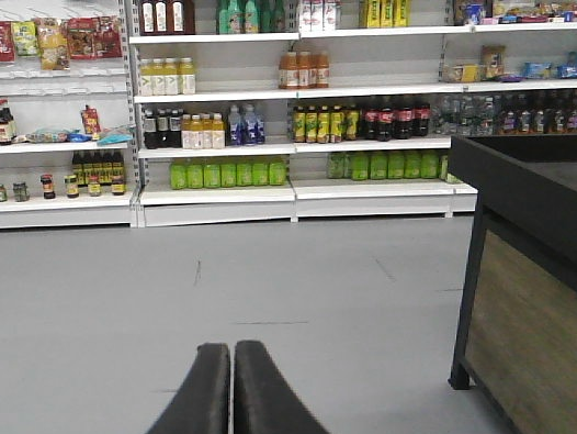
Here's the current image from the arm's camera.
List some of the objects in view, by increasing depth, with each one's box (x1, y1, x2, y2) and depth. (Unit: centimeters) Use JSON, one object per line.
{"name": "white shelf", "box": [134, 89, 297, 104], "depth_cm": 296.1}
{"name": "white shelf", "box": [294, 136, 451, 154], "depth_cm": 305.2}
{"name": "snack bag", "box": [11, 21, 39, 57], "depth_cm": 308.9}
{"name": "snack bag", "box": [67, 18, 99, 59], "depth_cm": 310.2}
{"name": "snack bag", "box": [34, 18, 69, 70], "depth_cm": 310.6}
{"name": "small glass jar", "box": [13, 182, 30, 202], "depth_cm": 313.5}
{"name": "small glass jar", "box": [65, 175, 79, 199], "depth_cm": 315.7}
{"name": "small glass jar", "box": [88, 175, 102, 197], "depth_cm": 316.5}
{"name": "green bottle", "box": [170, 162, 188, 190], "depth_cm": 320.7}
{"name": "green bottle", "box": [220, 163, 237, 188], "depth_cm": 321.5}
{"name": "green bottle", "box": [236, 160, 252, 187], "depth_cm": 321.7}
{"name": "green bottle", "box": [405, 151, 421, 179], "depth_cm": 322.0}
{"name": "green bottle", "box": [387, 151, 406, 179], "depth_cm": 322.5}
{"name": "green bottle", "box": [370, 151, 388, 180], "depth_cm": 322.5}
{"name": "green bottle", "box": [351, 152, 370, 181], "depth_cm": 323.3}

